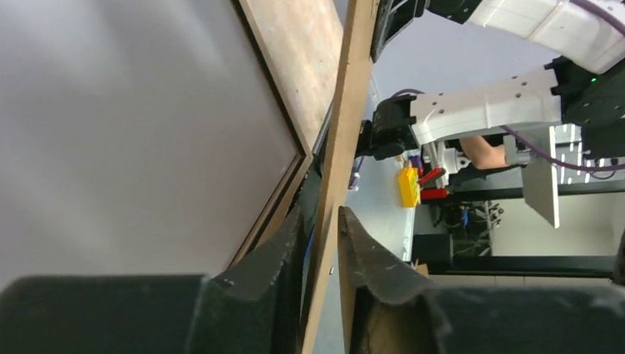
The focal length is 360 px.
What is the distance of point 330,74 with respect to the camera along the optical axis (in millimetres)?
662

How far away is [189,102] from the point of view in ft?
1.140

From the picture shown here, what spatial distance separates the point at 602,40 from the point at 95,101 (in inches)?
19.33

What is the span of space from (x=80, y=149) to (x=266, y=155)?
229 mm

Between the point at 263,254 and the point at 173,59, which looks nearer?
the point at 263,254

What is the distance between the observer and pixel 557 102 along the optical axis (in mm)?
441

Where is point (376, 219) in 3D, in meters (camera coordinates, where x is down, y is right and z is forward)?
(0.096, 0.146, 0.812)

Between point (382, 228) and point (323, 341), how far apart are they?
38.0cm

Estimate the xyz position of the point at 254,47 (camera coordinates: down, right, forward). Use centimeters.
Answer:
(-16.4, -7.3, 45.2)

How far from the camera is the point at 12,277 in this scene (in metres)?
0.212

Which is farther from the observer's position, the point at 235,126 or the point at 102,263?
the point at 235,126

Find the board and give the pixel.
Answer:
(342, 135)

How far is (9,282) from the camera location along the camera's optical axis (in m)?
0.211

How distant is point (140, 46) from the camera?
302 millimetres

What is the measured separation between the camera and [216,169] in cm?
37.3

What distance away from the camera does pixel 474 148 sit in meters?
1.423

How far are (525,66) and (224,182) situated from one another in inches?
27.88

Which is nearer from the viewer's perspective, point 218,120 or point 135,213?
point 135,213
